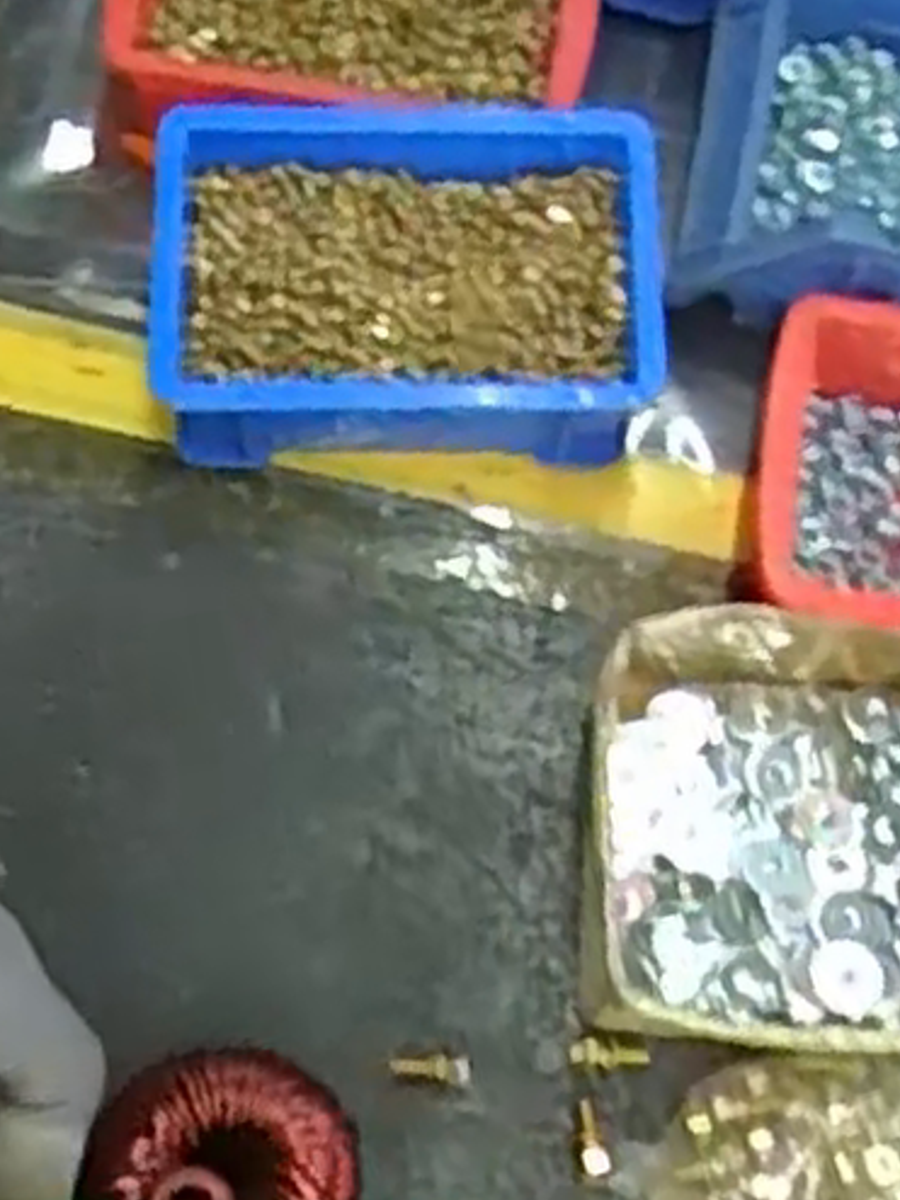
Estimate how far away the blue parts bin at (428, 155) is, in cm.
52.6
